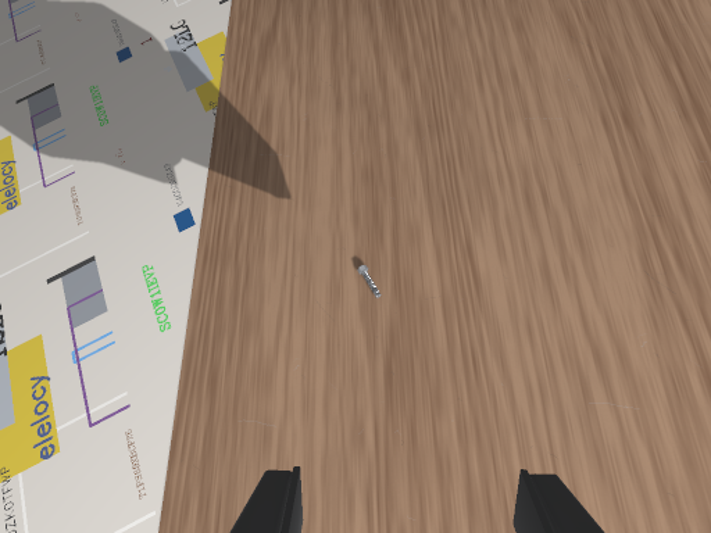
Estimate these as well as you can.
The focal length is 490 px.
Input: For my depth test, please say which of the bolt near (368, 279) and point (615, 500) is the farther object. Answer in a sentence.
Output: The farther one is the bolt near (368, 279).
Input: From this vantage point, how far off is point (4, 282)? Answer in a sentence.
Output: Point (4, 282) sits about 29.6 centimeters away.
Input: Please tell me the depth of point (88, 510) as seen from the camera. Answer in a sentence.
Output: I'd say 22.8 centimeters.
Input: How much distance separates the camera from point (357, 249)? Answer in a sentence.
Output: It's roughly 26.1 centimeters from the lens.
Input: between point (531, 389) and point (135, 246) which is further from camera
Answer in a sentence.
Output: Point (135, 246) is more distant.
